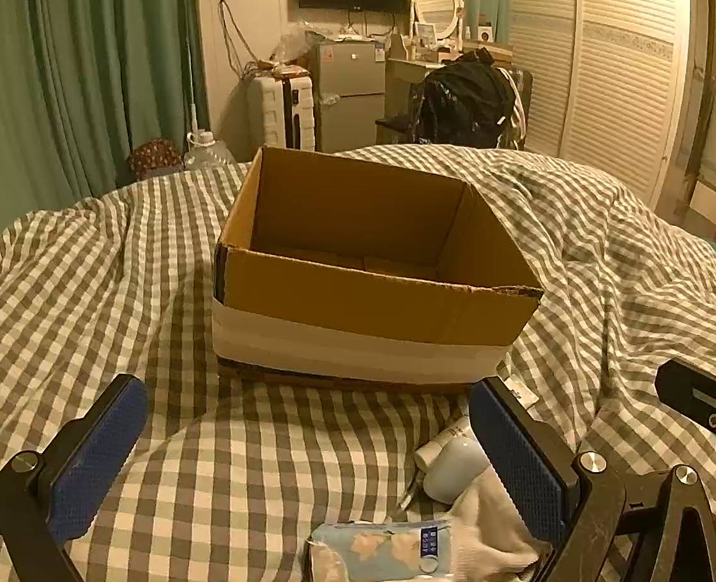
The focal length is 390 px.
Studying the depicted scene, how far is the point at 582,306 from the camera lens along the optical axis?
396mm

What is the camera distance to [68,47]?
53.94 inches

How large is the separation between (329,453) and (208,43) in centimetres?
226.8

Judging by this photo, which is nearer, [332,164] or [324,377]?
[324,377]

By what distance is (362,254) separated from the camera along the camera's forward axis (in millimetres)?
434

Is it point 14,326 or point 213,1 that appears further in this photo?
point 213,1

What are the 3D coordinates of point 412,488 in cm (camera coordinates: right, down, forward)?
(4.2, 14.0, 25.4)

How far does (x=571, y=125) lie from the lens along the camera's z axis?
7.643 feet

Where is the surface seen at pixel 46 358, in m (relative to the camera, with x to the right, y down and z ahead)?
(-0.248, 0.060, 0.242)

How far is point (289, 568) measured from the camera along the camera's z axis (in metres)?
0.17

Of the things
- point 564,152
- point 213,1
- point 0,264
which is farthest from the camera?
point 564,152

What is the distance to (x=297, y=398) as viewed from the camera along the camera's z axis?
281 millimetres

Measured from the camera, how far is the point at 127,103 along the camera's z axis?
1.80 metres

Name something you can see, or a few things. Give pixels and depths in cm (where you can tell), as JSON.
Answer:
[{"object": "small fridge", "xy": [349, 97], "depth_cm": 193.7}, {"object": "tissue pack", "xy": [379, 553], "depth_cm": 17.0}, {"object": "white wardrobe", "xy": [617, 40]}, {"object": "black bag", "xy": [470, 97], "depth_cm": 136.2}]

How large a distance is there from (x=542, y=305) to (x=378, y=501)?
272 mm

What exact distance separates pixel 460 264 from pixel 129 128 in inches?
90.13

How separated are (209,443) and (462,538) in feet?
0.52

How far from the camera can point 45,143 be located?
56.80 inches
